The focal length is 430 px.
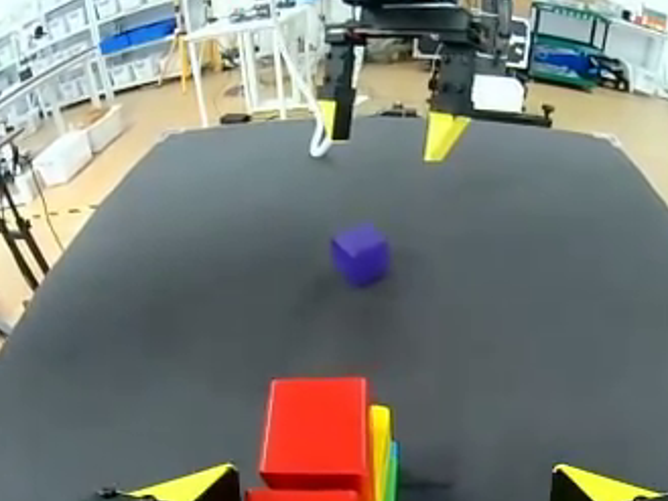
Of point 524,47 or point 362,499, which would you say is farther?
point 524,47

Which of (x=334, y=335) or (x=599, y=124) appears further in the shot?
(x=599, y=124)

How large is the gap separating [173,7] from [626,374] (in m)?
4.773

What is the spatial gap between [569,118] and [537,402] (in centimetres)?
302.4

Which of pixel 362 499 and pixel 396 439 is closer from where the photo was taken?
pixel 362 499

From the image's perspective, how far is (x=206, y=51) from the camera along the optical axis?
3.871 metres

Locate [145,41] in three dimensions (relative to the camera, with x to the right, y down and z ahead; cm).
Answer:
(-201.9, -221.0, 377.5)

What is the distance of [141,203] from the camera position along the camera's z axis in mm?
467

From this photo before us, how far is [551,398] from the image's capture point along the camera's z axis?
22.5 centimetres

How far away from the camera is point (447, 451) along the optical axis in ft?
0.689

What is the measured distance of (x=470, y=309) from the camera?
0.955 ft

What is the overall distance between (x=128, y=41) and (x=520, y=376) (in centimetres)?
485.8

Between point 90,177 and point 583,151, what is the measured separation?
291.2 centimetres

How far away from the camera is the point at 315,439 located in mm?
104

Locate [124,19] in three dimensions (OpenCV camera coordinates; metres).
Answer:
(-2.380, -2.601, 3.820)

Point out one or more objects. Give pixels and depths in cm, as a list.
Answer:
- red cubes (313, 479): 9.7 cm

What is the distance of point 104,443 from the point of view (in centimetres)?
23.4

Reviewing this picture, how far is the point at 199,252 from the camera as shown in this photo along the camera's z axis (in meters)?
0.377
